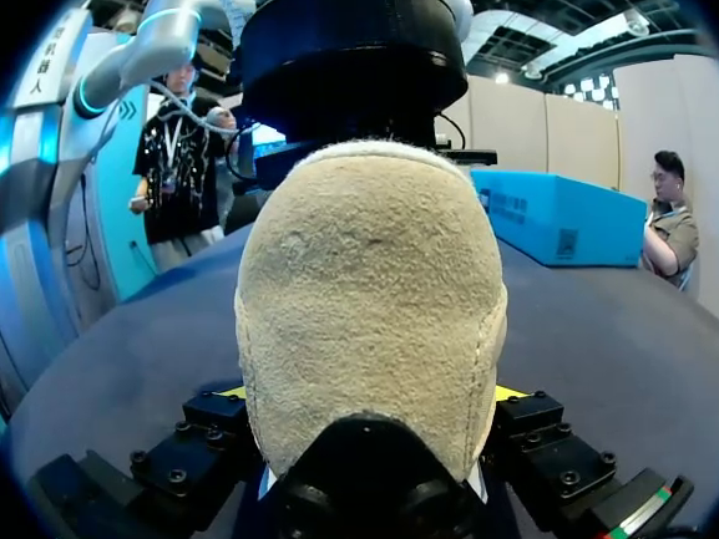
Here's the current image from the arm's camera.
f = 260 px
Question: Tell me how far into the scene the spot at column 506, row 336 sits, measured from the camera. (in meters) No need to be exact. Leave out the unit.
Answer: 0.18

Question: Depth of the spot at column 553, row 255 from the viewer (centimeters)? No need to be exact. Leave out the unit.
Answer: 32

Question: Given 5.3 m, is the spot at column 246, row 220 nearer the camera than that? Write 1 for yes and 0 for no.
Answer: 1

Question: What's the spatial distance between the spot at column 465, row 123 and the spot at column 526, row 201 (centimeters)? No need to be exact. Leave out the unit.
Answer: 194

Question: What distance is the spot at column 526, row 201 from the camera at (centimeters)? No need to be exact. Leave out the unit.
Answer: 37

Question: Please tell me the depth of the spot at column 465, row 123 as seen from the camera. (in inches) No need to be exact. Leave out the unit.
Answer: 72

